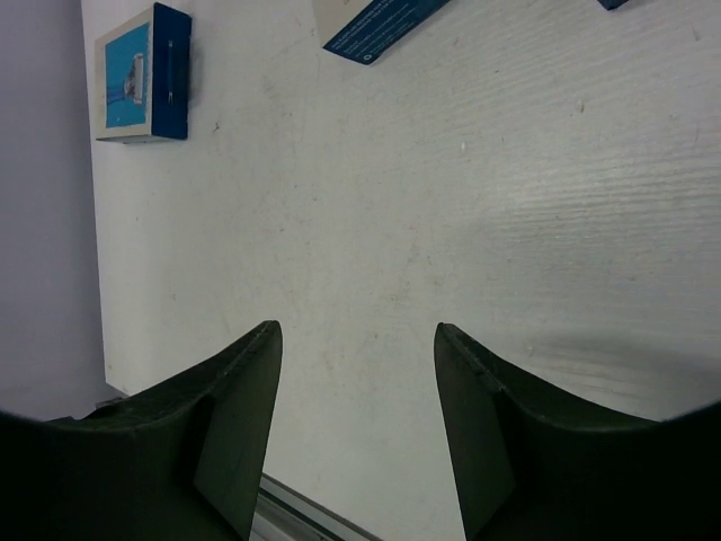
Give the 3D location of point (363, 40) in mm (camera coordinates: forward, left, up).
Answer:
(228, -3, 119)

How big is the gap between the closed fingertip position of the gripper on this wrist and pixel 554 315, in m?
0.092

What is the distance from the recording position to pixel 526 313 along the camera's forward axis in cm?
19.3

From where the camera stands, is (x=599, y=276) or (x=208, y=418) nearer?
(x=208, y=418)

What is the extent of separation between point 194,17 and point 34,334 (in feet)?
1.721

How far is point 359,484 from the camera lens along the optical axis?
0.901 ft

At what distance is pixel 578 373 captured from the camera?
0.178 meters

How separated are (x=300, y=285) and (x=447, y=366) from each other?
0.198 meters

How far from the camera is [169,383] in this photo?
91 mm

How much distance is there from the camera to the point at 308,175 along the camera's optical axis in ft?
0.973

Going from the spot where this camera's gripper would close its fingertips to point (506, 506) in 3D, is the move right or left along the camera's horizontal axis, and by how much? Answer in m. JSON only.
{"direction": "right", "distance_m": 0.028}

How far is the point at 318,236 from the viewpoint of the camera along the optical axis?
29.2 cm

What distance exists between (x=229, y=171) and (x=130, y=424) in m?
0.333

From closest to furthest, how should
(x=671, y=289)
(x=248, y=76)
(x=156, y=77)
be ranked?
(x=671, y=289)
(x=248, y=76)
(x=156, y=77)

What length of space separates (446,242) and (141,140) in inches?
15.51

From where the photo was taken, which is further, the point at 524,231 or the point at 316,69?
the point at 316,69

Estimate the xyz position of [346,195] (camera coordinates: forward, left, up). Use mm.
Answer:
(270, 7, 45)

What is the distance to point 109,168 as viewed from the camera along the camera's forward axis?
0.608 meters

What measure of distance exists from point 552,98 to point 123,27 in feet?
1.482

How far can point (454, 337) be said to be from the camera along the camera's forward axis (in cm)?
12.2

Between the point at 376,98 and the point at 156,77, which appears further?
the point at 156,77

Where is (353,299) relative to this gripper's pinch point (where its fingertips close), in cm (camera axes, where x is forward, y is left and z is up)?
(12.1, 0.0, 0.0)

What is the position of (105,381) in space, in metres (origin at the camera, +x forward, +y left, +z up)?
(0.714, 0.410, -0.183)

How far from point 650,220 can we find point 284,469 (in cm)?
29.3

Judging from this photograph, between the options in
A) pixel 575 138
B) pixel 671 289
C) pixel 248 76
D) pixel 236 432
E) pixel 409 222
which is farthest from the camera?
pixel 248 76

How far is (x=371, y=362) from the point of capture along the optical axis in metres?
0.263

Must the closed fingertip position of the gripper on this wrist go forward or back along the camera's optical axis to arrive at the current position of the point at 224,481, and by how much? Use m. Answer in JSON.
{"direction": "back", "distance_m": 0.059}
